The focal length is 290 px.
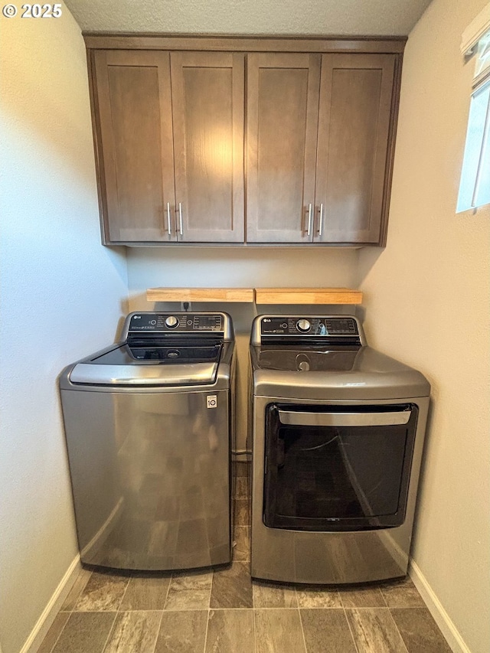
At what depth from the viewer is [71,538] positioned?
1.23 metres

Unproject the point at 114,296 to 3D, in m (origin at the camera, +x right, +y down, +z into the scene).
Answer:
(-0.75, -0.17, 1.65)

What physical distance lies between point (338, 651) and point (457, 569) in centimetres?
51

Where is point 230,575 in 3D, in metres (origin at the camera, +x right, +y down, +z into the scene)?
(-0.06, 1.11, 1.28)

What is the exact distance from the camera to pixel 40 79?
1.05 metres

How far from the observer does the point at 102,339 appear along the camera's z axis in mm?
1506

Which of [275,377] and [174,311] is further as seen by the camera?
[174,311]

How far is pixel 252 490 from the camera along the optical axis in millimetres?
1148

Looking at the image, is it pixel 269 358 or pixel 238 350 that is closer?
pixel 269 358

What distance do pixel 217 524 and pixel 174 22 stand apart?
2175 millimetres

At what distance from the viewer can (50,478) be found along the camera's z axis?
3.58 ft

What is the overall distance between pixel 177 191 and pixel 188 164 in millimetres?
137

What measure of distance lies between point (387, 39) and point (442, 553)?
220 centimetres

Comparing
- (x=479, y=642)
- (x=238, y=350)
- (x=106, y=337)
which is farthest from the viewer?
(x=238, y=350)

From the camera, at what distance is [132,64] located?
1.34 m

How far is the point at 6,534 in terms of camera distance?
0.90 m

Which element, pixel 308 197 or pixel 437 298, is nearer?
pixel 437 298

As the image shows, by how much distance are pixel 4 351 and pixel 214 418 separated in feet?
2.38

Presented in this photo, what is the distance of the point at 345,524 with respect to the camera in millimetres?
1157

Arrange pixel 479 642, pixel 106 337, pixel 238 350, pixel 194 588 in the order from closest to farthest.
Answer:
pixel 479 642, pixel 194 588, pixel 106 337, pixel 238 350

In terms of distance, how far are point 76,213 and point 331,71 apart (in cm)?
136

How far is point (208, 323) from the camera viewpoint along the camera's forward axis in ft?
5.37

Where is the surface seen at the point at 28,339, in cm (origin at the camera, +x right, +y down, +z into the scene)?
(-74, 4, 98)
